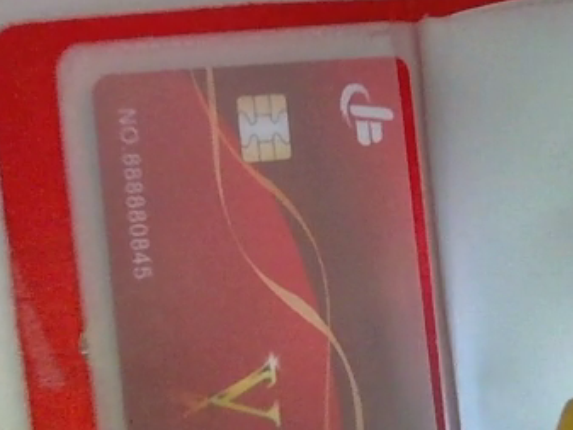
pixel 317,418 camera range = 12 cm
pixel 245,248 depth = 12 cm
camera-nearest of pixel 563,418 and pixel 245,359 = Pixel 563,418
pixel 245,248–pixel 317,418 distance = 3 cm
pixel 504,281 depth from viewpoint = 12 cm
pixel 143,119 z distance from camera = 11 cm
